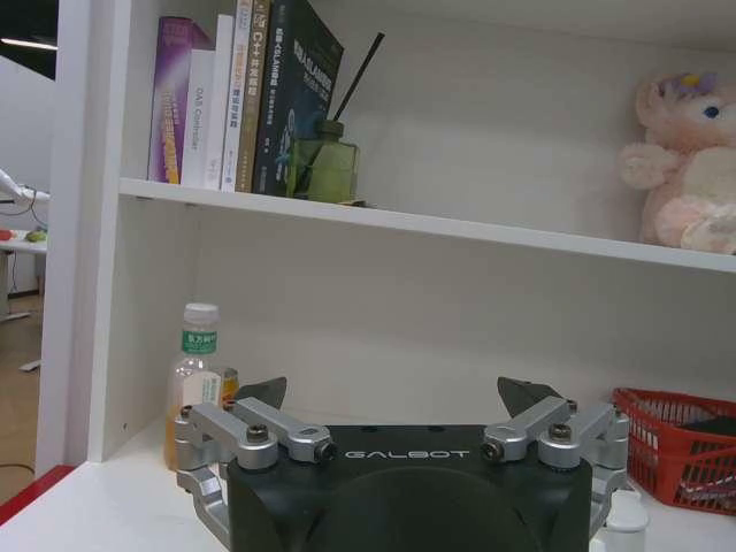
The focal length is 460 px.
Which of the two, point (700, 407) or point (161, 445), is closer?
point (161, 445)

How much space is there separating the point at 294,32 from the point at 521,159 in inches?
15.63

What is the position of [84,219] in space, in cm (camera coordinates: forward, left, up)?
(77.0, 48.9, 10.8)

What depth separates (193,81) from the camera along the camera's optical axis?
0.556 metres

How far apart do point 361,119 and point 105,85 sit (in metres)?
0.427

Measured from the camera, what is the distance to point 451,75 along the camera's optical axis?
0.722 meters

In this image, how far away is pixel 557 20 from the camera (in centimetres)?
67.2

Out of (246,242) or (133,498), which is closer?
(133,498)

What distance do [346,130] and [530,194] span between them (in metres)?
0.318

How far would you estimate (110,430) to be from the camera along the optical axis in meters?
0.562

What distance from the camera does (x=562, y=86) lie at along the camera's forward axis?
2.361 ft

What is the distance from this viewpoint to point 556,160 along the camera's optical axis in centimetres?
73.3

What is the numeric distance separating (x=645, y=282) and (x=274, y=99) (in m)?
0.649

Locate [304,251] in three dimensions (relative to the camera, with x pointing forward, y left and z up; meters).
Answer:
(0.760, 0.111, 0.052)

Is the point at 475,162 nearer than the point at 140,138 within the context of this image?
No

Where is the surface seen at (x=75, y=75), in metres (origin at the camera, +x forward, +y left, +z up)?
(0.736, 0.484, 0.340)

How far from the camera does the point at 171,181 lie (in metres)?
0.571

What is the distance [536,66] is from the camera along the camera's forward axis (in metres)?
0.717

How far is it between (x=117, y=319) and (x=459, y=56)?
0.627 metres

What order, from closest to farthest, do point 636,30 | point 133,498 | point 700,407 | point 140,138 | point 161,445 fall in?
point 133,498 → point 140,138 → point 161,445 → point 636,30 → point 700,407

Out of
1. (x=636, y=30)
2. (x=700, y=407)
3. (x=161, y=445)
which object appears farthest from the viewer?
(x=700, y=407)

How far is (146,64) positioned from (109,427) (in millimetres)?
444

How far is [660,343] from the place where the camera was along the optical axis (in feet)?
2.495
